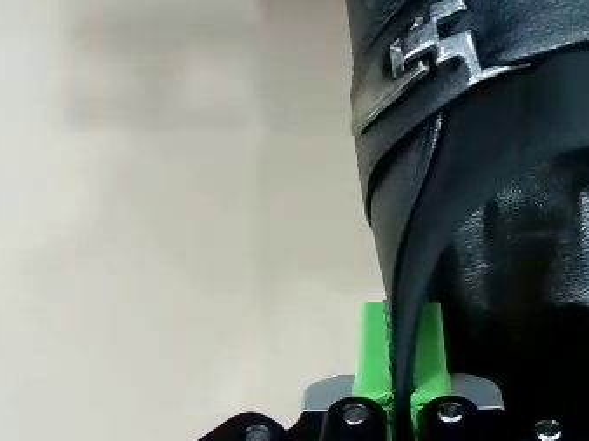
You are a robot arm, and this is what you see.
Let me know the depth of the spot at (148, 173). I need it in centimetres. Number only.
29.6
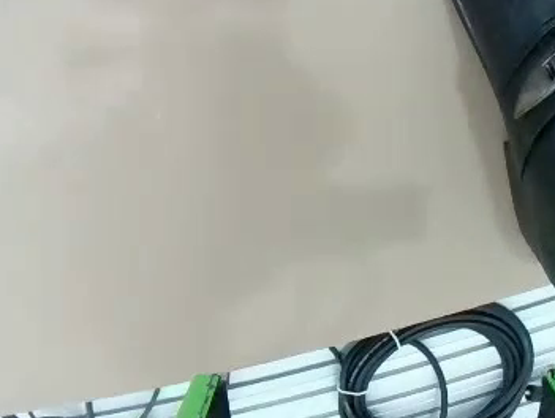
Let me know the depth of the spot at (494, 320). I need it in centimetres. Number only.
45.2
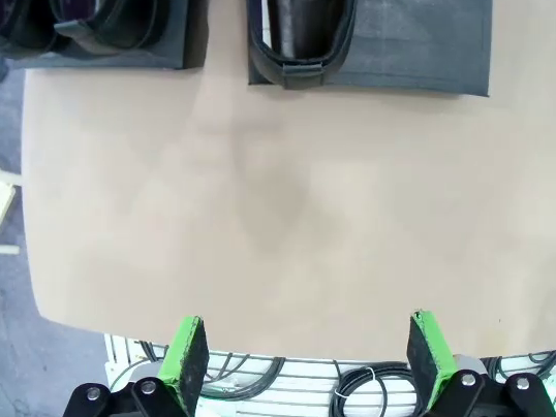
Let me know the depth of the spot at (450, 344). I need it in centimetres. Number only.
38.5
